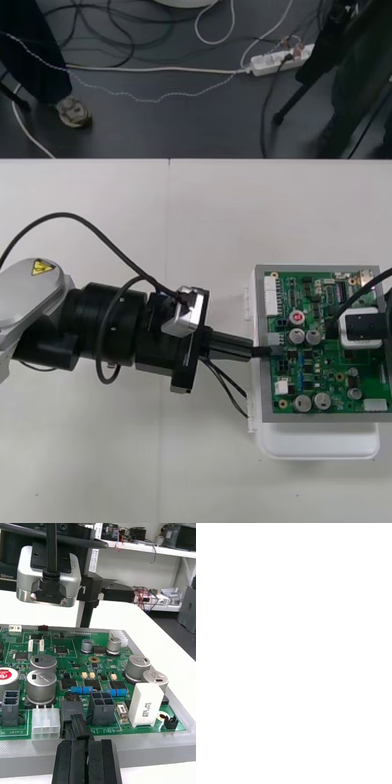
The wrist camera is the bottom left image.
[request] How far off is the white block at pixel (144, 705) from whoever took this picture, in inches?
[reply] approx. 5.5 in
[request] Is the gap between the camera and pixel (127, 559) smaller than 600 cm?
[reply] yes
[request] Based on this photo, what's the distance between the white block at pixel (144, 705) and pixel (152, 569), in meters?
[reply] approx. 3.064 m
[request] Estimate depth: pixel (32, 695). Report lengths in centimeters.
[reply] approx. 14.5 cm
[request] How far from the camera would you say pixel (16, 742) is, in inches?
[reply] approx. 4.9 in
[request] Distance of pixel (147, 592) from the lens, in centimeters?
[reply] approx. 287.7 cm
